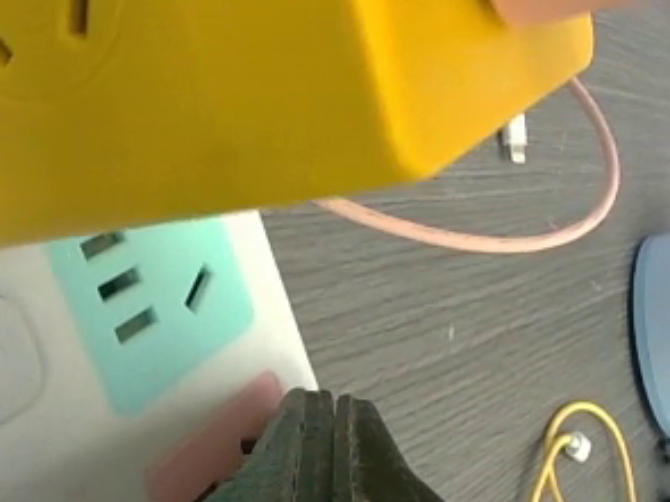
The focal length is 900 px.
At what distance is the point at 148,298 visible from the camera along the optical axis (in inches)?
5.00

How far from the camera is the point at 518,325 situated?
0.998 ft

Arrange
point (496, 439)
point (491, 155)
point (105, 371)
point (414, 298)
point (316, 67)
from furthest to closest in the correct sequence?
point (491, 155) > point (496, 439) > point (414, 298) > point (105, 371) > point (316, 67)

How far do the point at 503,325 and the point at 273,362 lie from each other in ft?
0.53

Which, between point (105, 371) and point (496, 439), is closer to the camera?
point (105, 371)

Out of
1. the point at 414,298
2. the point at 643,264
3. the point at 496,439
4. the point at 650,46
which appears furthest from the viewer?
the point at 650,46

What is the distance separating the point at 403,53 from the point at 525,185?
256mm

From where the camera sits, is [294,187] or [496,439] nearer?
[294,187]

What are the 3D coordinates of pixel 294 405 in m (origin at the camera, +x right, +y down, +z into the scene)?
(-0.006, 0.024, 0.136)

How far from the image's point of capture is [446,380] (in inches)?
10.20

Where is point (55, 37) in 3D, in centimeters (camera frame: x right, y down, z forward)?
(-2.6, -2.0, 8.5)

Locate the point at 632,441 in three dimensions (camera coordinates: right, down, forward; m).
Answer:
(0.132, 0.085, 0.388)

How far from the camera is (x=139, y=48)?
0.265ft

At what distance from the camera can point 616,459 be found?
370 mm

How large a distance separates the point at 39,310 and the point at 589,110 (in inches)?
12.51

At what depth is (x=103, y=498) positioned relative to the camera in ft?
0.38

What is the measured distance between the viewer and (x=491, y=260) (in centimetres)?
29.3

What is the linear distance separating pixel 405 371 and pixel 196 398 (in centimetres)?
11.6

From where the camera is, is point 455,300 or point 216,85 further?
point 455,300

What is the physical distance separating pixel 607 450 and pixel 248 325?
0.855 ft

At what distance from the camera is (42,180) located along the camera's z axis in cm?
9.3

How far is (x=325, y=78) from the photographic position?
74mm
